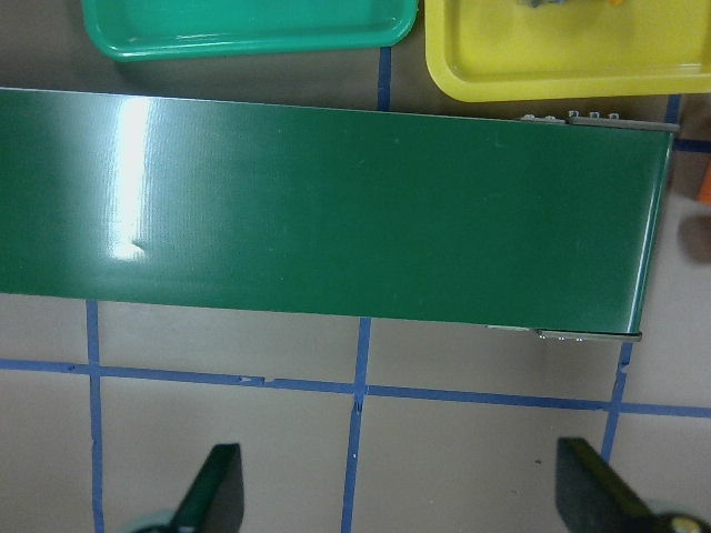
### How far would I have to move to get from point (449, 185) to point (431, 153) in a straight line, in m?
about 0.026 m

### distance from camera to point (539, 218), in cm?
about 37.3 cm

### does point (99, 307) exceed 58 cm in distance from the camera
no

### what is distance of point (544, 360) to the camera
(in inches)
about 18.5 in

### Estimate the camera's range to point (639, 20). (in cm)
about 40.5 cm

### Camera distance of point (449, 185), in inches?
about 14.5 in

